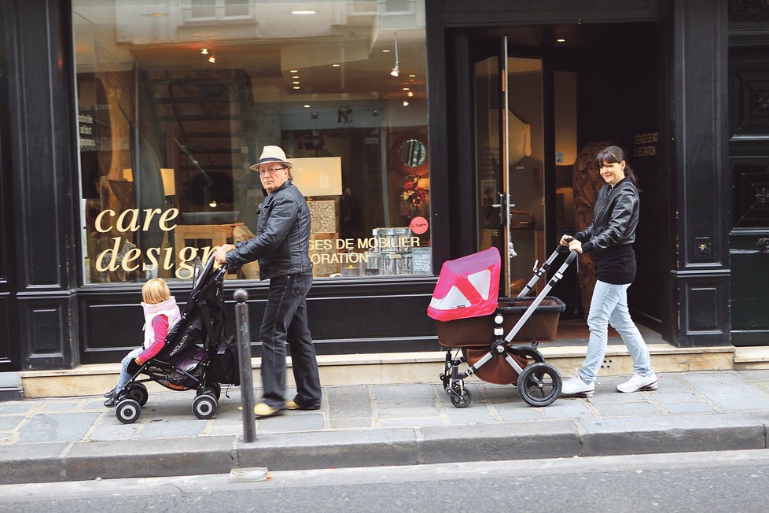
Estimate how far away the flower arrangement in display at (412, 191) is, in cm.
760.2
